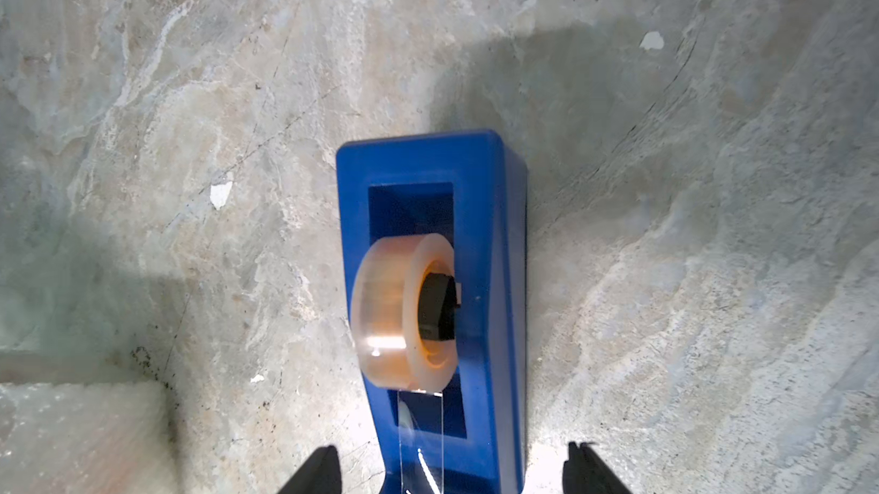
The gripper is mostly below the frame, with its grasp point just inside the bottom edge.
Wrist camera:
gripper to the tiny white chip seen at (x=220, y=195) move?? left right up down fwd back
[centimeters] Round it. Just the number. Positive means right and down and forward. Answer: -14, -2, 16
